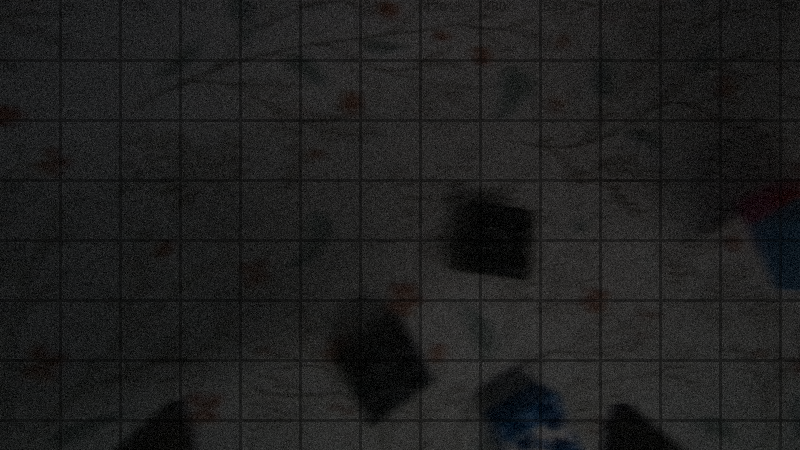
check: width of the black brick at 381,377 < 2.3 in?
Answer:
Yes.
